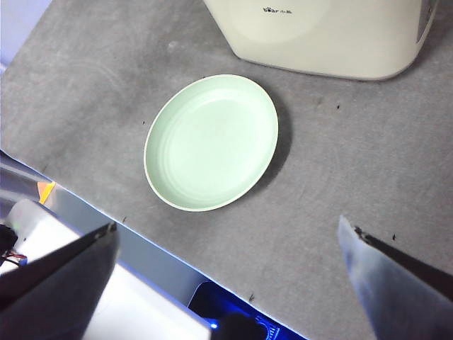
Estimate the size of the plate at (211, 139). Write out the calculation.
Real size ~ 19.7 cm
Opposite edges: (166, 202), (256, 83)
Size in the image = sqrt((256 - 166)**2 + (202 - 83)**2) = 149 px
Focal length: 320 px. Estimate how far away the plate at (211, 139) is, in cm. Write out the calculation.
Depth = focal length * real size / size in the image = 320 * 19.7 / 149 = 42.3 cm
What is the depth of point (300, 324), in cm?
32.8
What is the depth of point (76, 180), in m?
0.530
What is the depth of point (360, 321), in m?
0.309
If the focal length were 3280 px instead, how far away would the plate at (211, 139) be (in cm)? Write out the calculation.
Depth = focal length * real size / size in the image = 3280 * 19.7 / 149 = 433.7 cm
